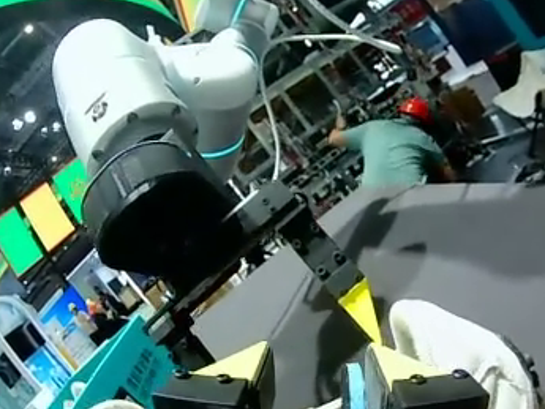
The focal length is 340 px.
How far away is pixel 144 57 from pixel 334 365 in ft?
1.12

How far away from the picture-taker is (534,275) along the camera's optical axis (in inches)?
8.12

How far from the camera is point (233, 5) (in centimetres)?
54.7

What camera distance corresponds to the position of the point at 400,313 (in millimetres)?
121

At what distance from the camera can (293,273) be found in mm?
679

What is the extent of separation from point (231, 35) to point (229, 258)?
18.77 inches

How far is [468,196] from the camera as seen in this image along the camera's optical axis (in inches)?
16.34

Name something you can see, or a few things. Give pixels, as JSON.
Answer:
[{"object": "shoe", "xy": [473, 337]}]

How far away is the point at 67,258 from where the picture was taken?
5528 millimetres

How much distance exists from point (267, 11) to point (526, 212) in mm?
582

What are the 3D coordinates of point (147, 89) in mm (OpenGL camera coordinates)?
(-93, 83, -222)

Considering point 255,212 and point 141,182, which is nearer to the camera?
point 141,182

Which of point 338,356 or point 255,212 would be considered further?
point 338,356

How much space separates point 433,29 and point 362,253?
4.40 m

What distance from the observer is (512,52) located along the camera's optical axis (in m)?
2.54

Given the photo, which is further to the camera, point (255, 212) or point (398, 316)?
point (255, 212)

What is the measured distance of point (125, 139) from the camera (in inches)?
8.25

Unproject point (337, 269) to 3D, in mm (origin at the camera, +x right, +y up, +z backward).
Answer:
(35, -36, -180)
